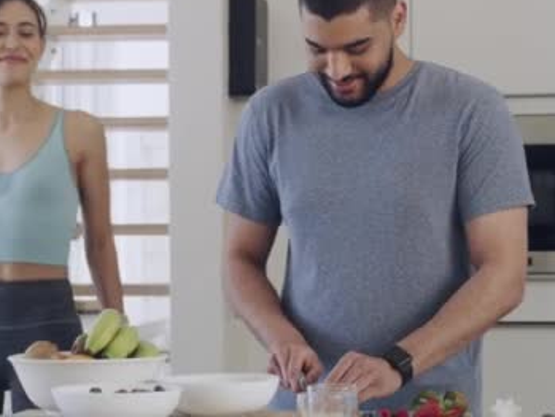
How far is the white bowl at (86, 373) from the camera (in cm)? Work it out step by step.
Opposite edges: (14, 371), (164, 372)
Real size ≈ 21.6 cm
Size in pixels = √((164 − 14)² + (372 − 371)²) = 150 px
Focal length ≈ 1520 px
Depth = focal length × real size ÷ size in pixels = 1520 × 21.6 ÷ 150 = 218.9 cm
